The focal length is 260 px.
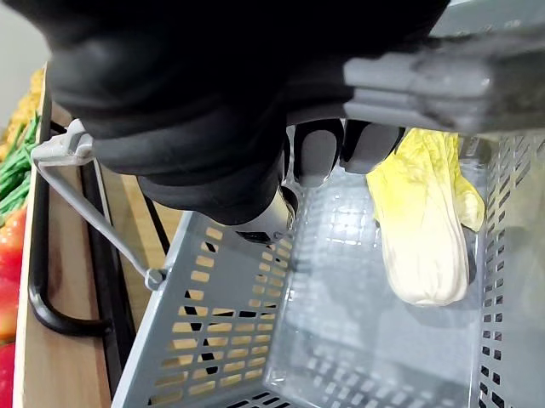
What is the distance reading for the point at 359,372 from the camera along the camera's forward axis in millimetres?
271

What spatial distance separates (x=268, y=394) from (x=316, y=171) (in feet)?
0.976

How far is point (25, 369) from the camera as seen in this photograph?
23.7 cm

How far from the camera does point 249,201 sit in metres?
0.078

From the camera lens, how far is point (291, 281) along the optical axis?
333 mm

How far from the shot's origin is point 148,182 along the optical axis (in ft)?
0.235

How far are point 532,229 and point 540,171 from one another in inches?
1.48

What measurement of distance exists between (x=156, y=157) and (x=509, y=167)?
26.5 centimetres

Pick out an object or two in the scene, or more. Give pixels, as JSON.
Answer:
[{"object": "vegetable", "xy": [425, 229]}]

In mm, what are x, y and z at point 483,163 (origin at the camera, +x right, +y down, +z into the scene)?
(214, -49, 251)

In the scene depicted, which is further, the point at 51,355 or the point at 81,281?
the point at 81,281

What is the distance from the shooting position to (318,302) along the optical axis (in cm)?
31.1

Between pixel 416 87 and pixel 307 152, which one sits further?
pixel 307 152

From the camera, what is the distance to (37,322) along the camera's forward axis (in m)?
0.280

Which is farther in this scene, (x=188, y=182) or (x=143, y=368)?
(x=143, y=368)

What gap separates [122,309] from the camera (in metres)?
0.354

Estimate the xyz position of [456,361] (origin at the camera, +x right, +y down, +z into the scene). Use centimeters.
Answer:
(17.7, 13.8, 23.7)

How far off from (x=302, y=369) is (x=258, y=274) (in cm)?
12.1
